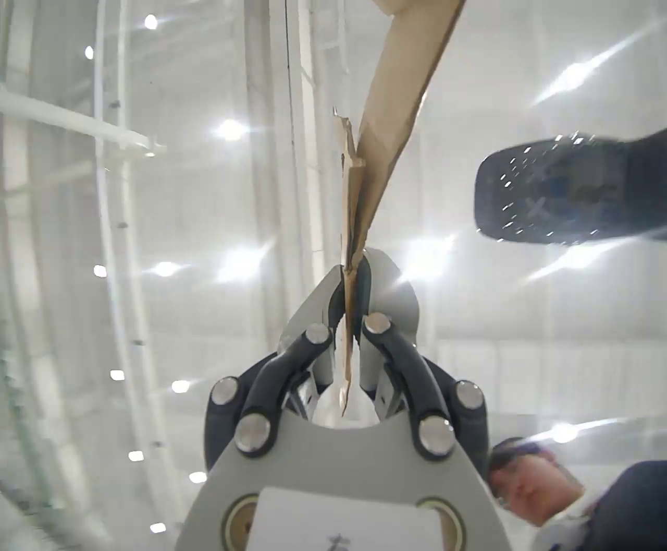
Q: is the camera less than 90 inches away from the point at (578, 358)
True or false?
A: False
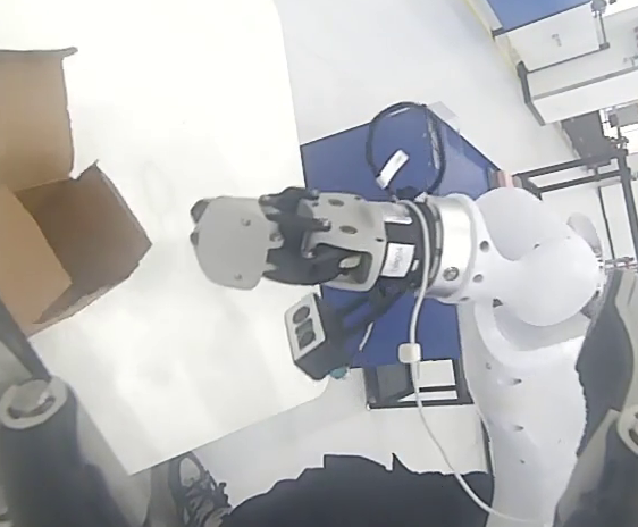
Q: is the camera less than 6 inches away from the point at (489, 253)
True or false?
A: False
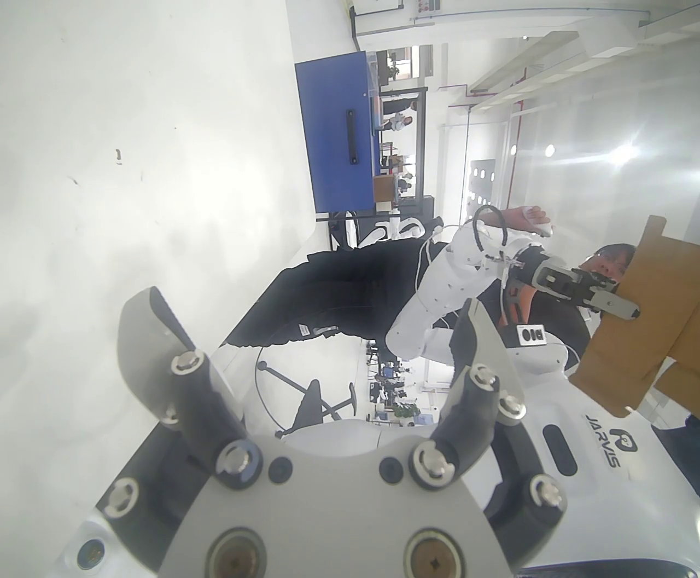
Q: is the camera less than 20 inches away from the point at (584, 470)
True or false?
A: True
